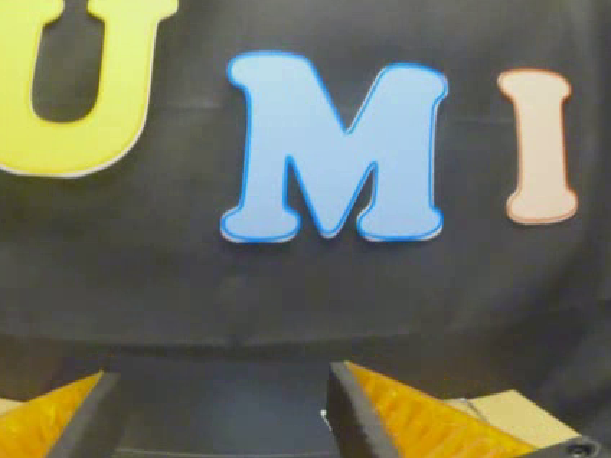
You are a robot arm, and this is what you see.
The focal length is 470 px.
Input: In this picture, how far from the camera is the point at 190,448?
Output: approximately 360 millimetres
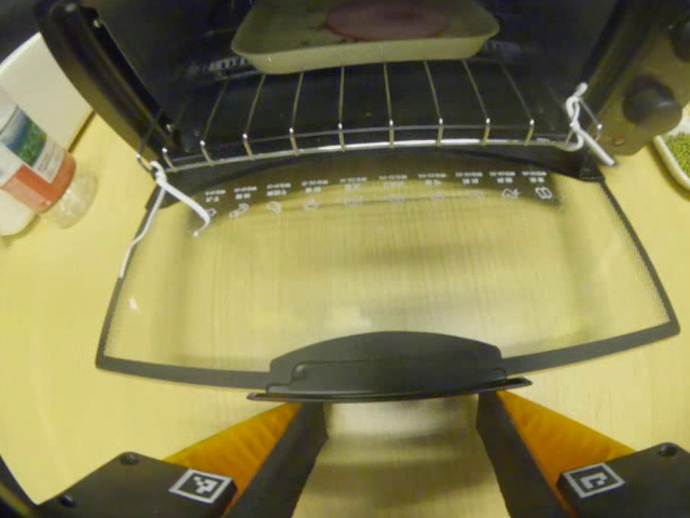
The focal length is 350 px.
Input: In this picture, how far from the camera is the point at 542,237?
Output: approximately 181 millimetres
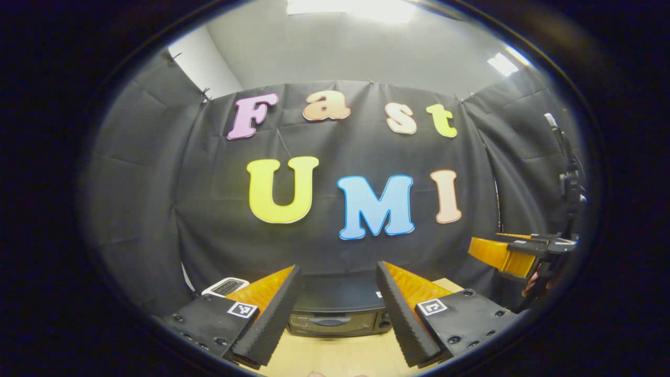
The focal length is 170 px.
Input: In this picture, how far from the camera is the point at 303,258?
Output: approximately 705 millimetres
